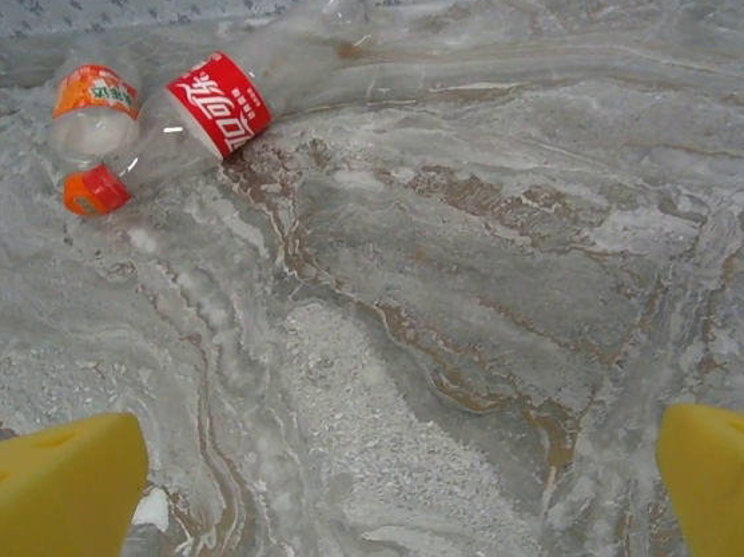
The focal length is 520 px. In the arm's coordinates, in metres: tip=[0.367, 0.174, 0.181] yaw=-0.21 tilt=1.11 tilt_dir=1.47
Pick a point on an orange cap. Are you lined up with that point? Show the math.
Orange cap: pixel (94, 190)
Spot straight below the gripper: (485, 546)
Offset right in the picture ≈ -0.227 m
Offset up in the picture ≈ 0.204 m
Picture right, in the arm's axes = (cos(yaw), sin(yaw)) = (cos(-0.21), sin(-0.21)) = (0.978, -0.208)
Picture up, in the arm's axes = (-sin(yaw), cos(yaw)) = (0.208, 0.978)
Move = offset right * picture right + offset up * picture up = -0.227 * (0.978, -0.208) + 0.204 * (0.208, 0.978) = (-0.180, 0.247) m
New position = tip + move = (0.367, 0.174) + (-0.180, 0.247) = (0.187, 0.421) m
Distance to move = sqrt((-0.180)^2 + 0.247^2) = 0.306 m
Lined up (within 0.02 m)? 0.306 >= 0.02, so no
